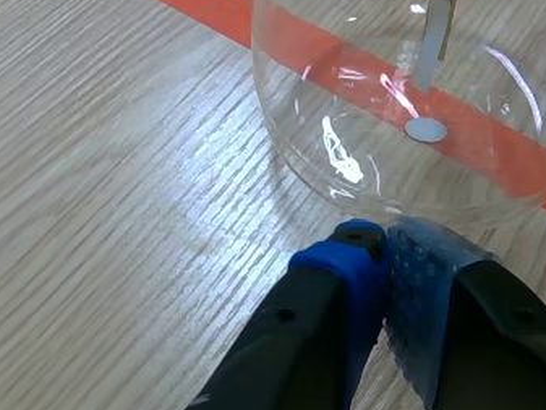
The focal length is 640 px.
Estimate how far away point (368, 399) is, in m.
0.151
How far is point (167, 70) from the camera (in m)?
0.200
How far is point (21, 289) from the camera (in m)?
0.163
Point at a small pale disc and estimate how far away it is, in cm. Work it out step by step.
Location: (422, 128)
Edges: (405, 130), (446, 130)
Span in pixels = 446 - 405 = 41 px
Physical span ~ 1.2 cm
Distance from the camera = focal length * physical span / span in pixels = 640 * 1.2 / 41 = 18.7 cm
